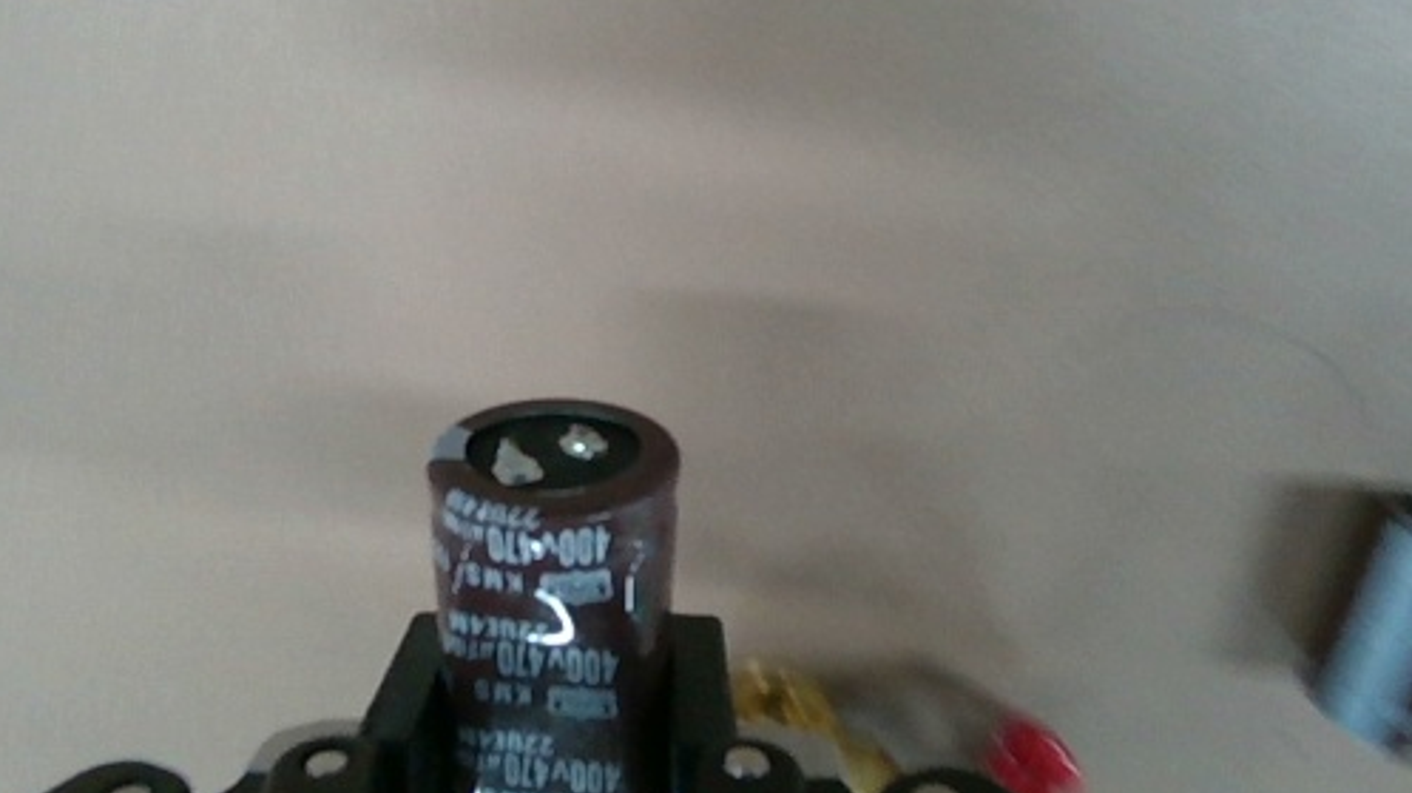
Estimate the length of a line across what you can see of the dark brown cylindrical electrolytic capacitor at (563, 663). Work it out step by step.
Physical span ≈ 2.6 cm
Edge pixels: (447, 663), (663, 663)
Span in pixels = 663 − 447 = 216 px
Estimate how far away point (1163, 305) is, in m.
0.216
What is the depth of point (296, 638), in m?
0.244
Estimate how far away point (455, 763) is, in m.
0.139
